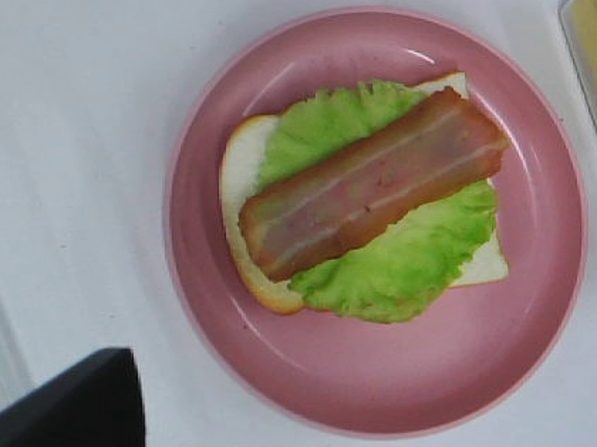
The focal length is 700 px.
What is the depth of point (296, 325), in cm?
34.6
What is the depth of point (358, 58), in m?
0.36
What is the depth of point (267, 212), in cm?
31.8
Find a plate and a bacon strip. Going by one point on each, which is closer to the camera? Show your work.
Plate: at (425, 373), depth ≈ 35.8 cm
Bacon strip: at (327, 210), depth ≈ 32.5 cm
Compare the depths: 32.5 < 35.8
Closer to the camera: bacon strip
